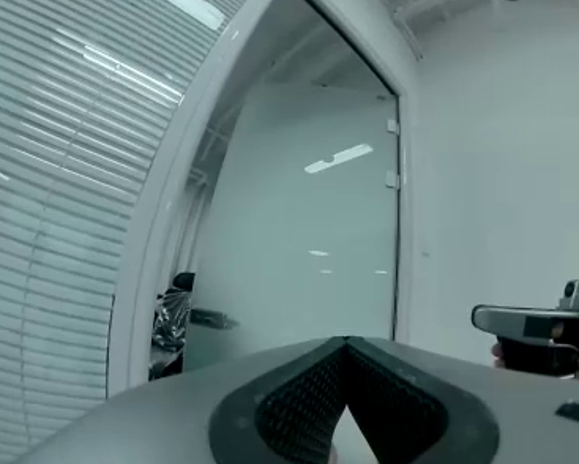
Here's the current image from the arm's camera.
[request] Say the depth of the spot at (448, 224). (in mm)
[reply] 1033 mm
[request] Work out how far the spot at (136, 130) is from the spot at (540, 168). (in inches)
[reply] 58.0 in
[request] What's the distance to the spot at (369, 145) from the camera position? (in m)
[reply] 1.014 m
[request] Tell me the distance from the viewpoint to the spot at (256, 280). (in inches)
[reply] 30.3 in
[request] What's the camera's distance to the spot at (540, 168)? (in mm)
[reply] 713 mm
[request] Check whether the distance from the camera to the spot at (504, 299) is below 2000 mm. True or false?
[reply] True
